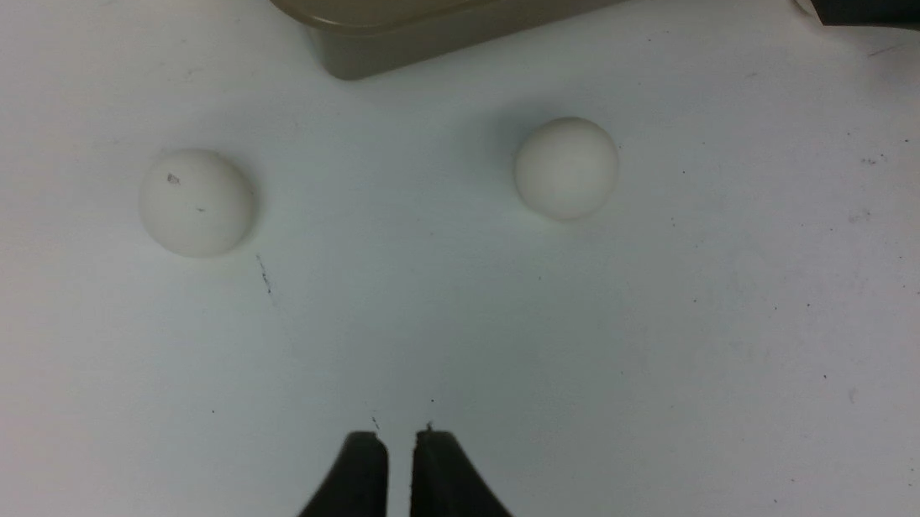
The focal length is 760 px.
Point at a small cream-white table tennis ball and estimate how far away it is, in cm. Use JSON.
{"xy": [197, 200], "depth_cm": 26.5}
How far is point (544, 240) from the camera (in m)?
0.32
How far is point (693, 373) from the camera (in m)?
0.31
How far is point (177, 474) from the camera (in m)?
0.27
